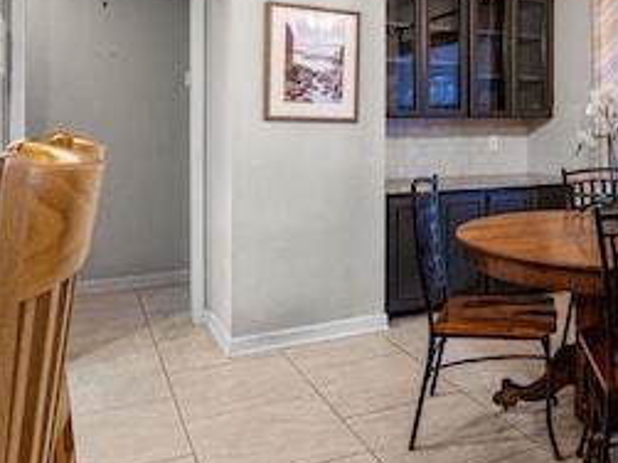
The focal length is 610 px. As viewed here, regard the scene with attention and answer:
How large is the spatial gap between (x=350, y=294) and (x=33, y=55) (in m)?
2.81

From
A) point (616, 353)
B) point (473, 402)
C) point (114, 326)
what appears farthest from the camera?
point (114, 326)

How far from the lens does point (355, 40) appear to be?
350cm

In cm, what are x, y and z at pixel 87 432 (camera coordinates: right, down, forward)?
(-83, 77, 284)

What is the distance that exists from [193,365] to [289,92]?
1519 mm

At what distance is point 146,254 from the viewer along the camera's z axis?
5092mm

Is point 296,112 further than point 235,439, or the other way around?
point 296,112

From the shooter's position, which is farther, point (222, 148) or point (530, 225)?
point (222, 148)

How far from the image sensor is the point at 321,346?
3622 millimetres

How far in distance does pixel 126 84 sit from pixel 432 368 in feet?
11.0

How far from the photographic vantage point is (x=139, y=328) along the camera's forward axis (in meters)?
4.11

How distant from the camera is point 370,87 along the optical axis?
3.60m

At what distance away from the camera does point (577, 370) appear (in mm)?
2396

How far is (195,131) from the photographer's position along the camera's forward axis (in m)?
4.02

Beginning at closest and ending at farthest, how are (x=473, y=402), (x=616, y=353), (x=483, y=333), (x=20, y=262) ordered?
(x=20, y=262), (x=616, y=353), (x=483, y=333), (x=473, y=402)

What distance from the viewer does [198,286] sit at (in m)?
4.13

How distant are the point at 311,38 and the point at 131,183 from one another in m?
2.14

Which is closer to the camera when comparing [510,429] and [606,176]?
[510,429]

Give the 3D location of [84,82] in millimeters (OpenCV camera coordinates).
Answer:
(-1569, -1126, 4738)

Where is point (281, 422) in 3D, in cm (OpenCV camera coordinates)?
(-7, 77, 276)

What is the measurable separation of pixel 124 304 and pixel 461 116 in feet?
8.73

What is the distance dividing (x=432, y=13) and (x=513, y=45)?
0.71m

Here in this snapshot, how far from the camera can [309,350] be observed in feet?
11.7
